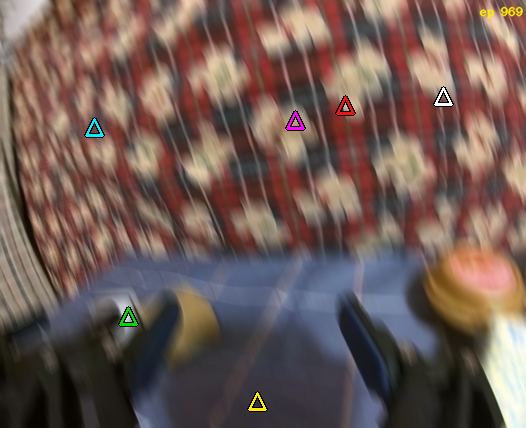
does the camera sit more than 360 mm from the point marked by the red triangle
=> no
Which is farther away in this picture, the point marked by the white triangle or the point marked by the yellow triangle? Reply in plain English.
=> When the point marked by the white triangle and the point marked by the yellow triangle are compared by camera distance, the farther is the point marked by the white triangle.
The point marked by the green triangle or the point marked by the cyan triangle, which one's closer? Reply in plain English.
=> Comparing the point marked by the cyan triangle and the point marked by the green triangle, the smaller distance from the camera belongs to the point marked by the green triangle.
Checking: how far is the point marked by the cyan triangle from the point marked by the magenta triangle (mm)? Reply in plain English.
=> The distance separating the point marked by the cyan triangle and the point marked by the magenta triangle is roughly 348 mm.
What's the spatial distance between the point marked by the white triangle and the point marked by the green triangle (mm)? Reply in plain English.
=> The segment joining the point marked by the white triangle and the point marked by the green triangle has a length of 408 mm.
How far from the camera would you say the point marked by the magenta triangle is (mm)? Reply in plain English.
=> From the viewpoint of this photo, the point marked by the magenta triangle is 254 mm away.
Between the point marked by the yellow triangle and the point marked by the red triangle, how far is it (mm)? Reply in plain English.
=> The real-world distance between the point marked by the red triangle and the point marked by the yellow triangle is approximately 287 mm.
